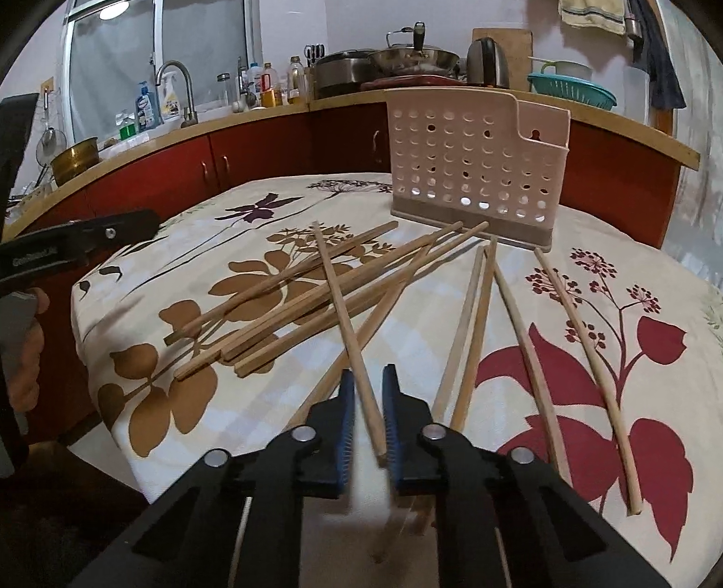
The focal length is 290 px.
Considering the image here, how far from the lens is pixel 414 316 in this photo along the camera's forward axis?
0.180 meters

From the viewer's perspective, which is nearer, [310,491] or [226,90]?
[310,491]

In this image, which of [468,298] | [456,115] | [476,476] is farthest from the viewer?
[456,115]

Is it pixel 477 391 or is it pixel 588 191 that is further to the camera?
pixel 588 191

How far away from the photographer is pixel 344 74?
88.9 centimetres

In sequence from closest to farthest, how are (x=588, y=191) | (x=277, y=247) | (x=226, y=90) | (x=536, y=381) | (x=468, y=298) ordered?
1. (x=536, y=381)
2. (x=468, y=298)
3. (x=277, y=247)
4. (x=588, y=191)
5. (x=226, y=90)

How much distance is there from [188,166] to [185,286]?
0.682m

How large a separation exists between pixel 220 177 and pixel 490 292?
87.2 centimetres

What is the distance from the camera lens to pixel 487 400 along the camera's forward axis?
0.406ft

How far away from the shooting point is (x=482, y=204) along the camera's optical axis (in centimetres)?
25.4

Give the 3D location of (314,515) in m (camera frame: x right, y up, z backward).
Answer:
(-0.019, -0.087, -0.088)

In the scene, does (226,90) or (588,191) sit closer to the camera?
(588,191)

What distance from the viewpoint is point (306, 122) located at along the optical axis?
90.1cm

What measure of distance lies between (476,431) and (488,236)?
207 millimetres

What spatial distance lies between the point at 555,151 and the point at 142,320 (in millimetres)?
388

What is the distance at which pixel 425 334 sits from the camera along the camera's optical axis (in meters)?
0.166

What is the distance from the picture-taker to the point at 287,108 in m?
0.821

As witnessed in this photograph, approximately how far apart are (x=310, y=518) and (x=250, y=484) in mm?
45

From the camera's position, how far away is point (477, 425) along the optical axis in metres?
0.114

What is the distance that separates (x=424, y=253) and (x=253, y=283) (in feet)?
0.481

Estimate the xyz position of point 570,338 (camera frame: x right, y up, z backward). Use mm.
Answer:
(136, -27, -150)

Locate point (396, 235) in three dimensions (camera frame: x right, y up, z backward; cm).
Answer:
(3.4, 5.8, -28.1)

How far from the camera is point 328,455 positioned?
7.3cm
